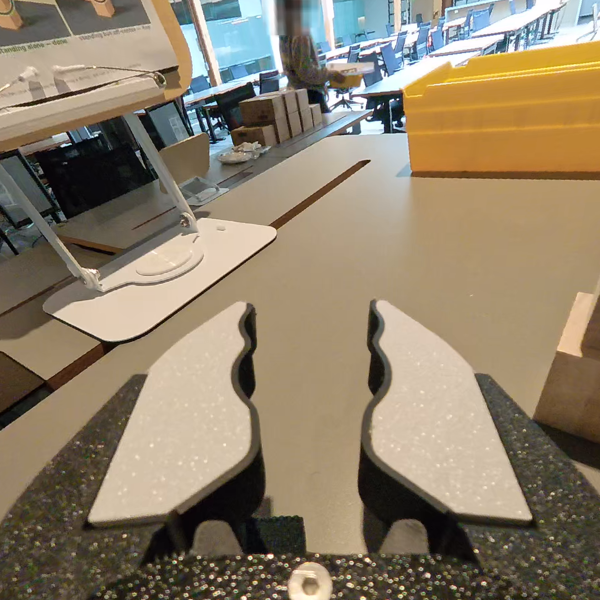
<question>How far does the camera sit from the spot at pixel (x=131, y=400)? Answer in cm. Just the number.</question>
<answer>8.4</answer>
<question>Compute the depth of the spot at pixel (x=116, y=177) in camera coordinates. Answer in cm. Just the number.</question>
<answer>240.4</answer>
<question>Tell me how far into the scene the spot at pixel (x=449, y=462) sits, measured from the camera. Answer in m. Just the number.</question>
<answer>0.068</answer>
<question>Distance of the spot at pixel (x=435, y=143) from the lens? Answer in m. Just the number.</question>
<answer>0.493</answer>
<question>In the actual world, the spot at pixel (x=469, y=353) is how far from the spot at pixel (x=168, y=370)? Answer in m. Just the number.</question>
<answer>0.201</answer>
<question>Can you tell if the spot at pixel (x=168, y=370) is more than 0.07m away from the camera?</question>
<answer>Yep</answer>
